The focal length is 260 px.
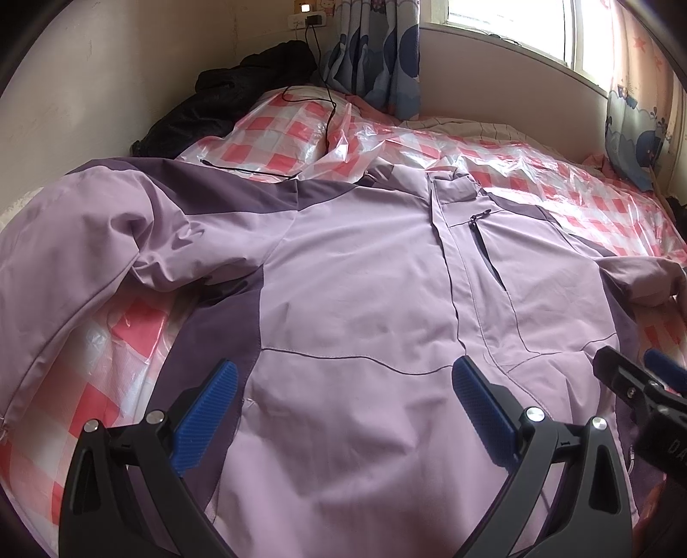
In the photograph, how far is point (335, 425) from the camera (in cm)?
16.3

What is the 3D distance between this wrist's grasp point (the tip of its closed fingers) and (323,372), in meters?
0.07

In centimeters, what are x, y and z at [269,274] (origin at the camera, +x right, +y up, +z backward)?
(-8.1, 1.5, -27.8)

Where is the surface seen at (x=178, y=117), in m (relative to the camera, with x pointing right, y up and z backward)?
(-0.357, 0.368, -0.397)

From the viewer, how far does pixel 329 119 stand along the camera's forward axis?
0.57 meters

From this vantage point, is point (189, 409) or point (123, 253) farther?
point (123, 253)

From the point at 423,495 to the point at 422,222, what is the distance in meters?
0.34

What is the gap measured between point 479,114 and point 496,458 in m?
1.08

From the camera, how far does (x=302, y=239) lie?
32.2 centimetres

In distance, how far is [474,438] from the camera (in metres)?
0.14

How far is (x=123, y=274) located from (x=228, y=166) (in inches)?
15.40

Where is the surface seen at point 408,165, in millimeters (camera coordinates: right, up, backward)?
(138, 265, -514)

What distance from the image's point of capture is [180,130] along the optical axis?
0.40 m

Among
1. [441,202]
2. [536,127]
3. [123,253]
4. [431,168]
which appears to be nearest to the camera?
[123,253]

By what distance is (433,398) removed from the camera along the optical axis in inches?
6.92

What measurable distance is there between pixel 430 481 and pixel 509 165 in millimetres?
685

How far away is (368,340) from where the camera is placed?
21.9cm

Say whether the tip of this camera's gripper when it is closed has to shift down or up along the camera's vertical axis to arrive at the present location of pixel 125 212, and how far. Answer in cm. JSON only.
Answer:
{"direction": "up", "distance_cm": 9.2}

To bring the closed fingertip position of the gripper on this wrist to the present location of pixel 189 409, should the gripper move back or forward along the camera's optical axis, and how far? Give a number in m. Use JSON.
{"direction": "back", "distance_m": 0.061}

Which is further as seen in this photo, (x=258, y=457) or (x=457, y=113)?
(x=457, y=113)

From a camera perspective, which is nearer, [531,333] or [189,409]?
[189,409]

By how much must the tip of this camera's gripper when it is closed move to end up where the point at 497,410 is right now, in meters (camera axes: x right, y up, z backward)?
(0.050, -0.005, 0.061)

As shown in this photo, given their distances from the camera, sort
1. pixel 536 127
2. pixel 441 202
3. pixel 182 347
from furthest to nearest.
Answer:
pixel 536 127
pixel 441 202
pixel 182 347

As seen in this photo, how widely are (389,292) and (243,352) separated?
0.490ft

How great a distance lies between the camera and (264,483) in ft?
0.43

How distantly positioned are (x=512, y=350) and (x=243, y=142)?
23.52 inches

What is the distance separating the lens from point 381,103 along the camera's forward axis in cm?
73.2
